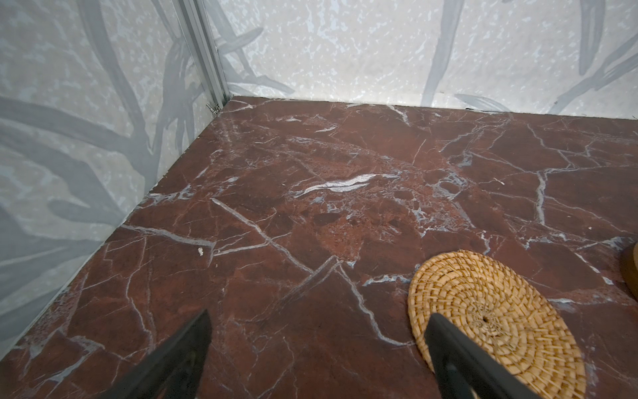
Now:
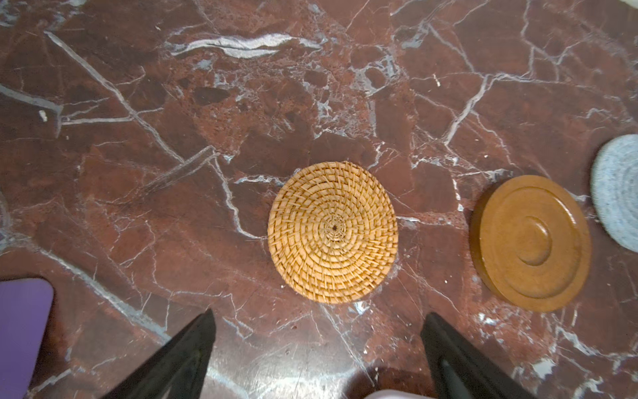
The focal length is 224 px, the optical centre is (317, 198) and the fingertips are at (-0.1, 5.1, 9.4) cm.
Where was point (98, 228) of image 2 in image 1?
[236, 352]
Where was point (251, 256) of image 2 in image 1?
[403, 370]
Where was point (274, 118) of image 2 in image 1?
[381, 226]
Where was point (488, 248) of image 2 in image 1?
out of view
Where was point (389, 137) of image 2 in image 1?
[487, 226]
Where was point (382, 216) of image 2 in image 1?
[531, 299]
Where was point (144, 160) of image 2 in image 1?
[279, 276]
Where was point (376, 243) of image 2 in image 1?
[544, 331]
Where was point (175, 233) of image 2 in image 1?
[315, 349]
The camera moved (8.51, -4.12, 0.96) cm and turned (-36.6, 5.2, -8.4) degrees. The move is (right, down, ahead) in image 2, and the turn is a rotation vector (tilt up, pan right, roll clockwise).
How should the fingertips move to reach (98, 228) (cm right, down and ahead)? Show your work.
Same point in image 1: (236, 352)
Lens distortion: small
Without the rotation = (236, 352) rotated by (36.6, -5.2, 8.4) degrees = (218, 180)
Parallax in x = 218 - 98 = 120 px
Pixels from centre = 218 - 317 = -99 px
Depth = (focal length · move right - pixels from centre · move ahead) / parallax = (224 · 8.51 - (-99) · 0.96) / 120 = (1906.24 - (-95.04)) / 120 = 2001.28 / 120 = 16.7 cm
Right of the camera ≈ -16.4 cm
Down from the camera ≈ 2.1 cm
From the fingertips = (right, down, depth) - fingertips = (-16.4, 2.1, 16.7) - (-0.1, 5.1, 9.4) = (-16.3, -3.0, 7.3) cm
If I closed now, would that point be between the fingertips? no
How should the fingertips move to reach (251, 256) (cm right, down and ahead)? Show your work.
Same point in image 1: (403, 370)
Lens distortion: small
Without the rotation = (403, 370) rotated by (36.6, -5.2, 8.4) degrees = (354, 207)
Parallax in x = 354 - 251 = 103 px
Pixels from centre = 354 - 317 = 37 px
Depth = (focal length · move right - pixels from centre · move ahead) / parallax = (224 · 8.51 - 37 · 0.96) / 103 = (1906.24 - 35.52) / 103 = 1870.72 / 103 = 18.2 cm
Right of the camera ≈ -5.4 cm
Down from the camera ≈ 4.4 cm
From the fingertips = (right, down, depth) - fingertips = (-5.4, 4.4, 18.2) - (-0.1, 5.1, 9.4) = (-5.3, -0.7, 8.8) cm
If I closed now, would that point be between the fingertips? no
